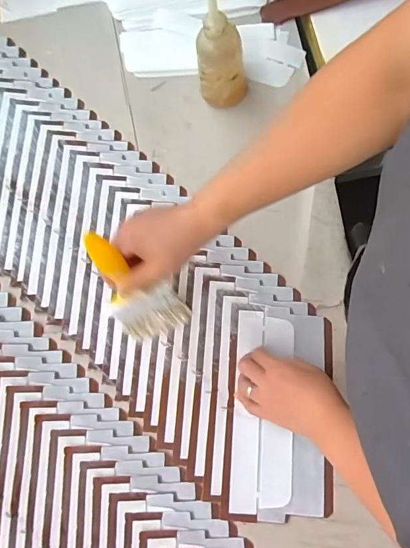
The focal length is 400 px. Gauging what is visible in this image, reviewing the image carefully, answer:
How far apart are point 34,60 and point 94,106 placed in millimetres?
134

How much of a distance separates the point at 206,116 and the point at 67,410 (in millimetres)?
448

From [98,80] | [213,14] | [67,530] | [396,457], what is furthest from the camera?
[98,80]

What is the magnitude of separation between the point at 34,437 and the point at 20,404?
4.3 centimetres

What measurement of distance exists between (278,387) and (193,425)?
128 millimetres

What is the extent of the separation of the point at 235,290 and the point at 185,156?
213 mm

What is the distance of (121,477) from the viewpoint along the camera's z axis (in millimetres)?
455

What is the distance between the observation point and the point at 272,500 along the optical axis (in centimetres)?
43.1

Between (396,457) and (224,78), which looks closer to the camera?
(396,457)

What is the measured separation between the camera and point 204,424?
1.534 feet

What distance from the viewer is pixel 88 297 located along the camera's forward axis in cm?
52.5

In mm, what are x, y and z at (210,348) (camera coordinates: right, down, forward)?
(8, 93, 489)

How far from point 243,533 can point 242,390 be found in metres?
0.161

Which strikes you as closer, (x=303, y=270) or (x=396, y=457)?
(x=396, y=457)

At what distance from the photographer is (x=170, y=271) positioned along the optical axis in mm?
408

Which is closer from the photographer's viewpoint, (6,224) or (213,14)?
(213,14)

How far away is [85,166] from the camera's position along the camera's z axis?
23.18 inches

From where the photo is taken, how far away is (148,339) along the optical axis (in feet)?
1.646

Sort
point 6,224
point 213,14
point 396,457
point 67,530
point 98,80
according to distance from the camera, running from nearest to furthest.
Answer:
point 396,457, point 67,530, point 213,14, point 6,224, point 98,80

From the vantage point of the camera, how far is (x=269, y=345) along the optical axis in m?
0.478

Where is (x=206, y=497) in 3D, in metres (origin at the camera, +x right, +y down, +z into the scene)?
(0.002, 0.257, 0.444)

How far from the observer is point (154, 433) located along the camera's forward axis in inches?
18.66

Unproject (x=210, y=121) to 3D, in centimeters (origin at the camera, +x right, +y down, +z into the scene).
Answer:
(1.1, -22.0, 60.9)
